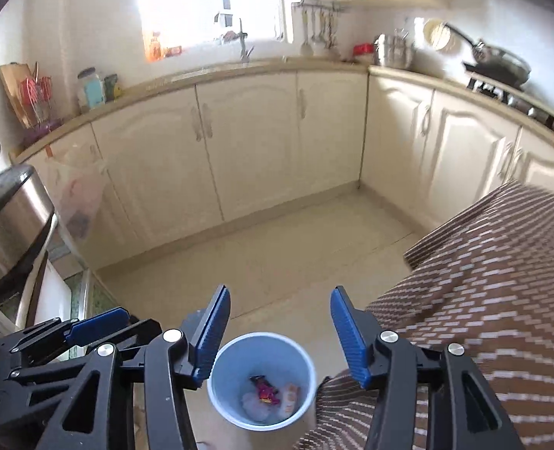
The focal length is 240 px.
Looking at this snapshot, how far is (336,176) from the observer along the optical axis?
4.346 feet

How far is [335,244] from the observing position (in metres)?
1.121

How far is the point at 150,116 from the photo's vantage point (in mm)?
733

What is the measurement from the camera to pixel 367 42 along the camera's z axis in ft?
4.483

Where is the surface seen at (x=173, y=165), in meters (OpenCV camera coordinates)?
(-0.423, -0.245, 0.891)

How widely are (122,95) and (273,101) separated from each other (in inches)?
34.54

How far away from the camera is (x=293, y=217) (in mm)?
1298

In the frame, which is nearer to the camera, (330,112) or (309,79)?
(309,79)

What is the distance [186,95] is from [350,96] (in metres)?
0.786

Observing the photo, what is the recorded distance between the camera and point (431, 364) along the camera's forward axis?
0.058 metres

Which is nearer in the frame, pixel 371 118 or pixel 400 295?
pixel 400 295

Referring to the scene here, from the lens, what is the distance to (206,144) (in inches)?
35.51

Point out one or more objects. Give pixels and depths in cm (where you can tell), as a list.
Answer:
- brown patterned cloth (491,300)
- orange-white packet (290,398): 55.7 cm
- steel appliance (15,212)
- purple wrapper (265,392): 58.2 cm
- stove (499,73)

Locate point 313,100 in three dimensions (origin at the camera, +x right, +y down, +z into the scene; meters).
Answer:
(0.166, -0.573, 0.982)

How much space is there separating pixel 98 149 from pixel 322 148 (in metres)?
1.039

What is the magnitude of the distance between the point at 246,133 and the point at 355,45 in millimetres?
1294

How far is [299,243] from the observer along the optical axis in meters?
1.141

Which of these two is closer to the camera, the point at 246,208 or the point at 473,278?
the point at 473,278
